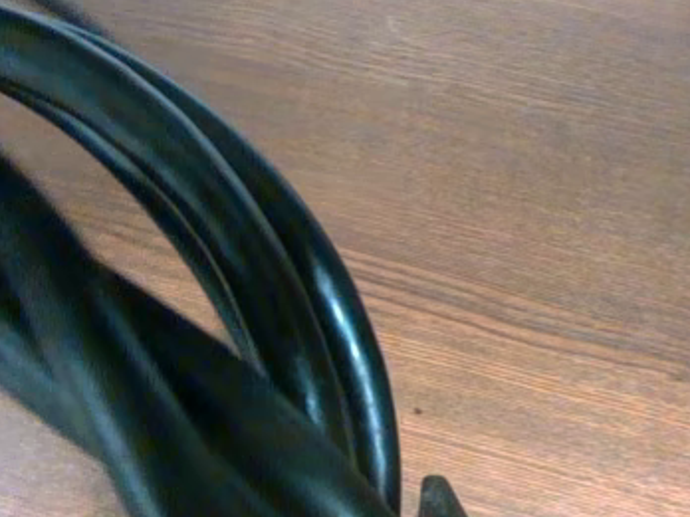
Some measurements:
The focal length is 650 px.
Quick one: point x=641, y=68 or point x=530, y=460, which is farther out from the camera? point x=641, y=68
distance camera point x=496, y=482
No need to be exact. 36cm
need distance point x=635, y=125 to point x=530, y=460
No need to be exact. 25cm
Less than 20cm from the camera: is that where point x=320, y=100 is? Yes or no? no
